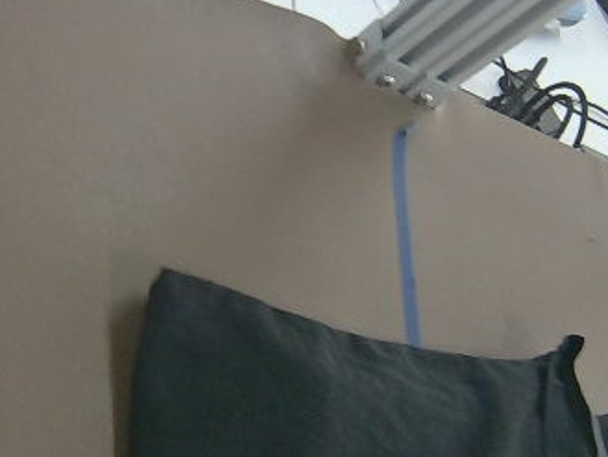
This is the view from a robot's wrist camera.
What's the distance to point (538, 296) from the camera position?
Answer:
around 0.565 m
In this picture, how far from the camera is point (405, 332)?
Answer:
around 0.475 m
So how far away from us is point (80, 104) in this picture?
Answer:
around 0.403 m
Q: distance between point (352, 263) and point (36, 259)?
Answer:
around 0.183 m
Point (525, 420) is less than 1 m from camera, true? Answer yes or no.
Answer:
yes
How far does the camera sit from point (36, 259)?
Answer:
around 0.353 m
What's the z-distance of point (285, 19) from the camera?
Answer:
around 0.524 m
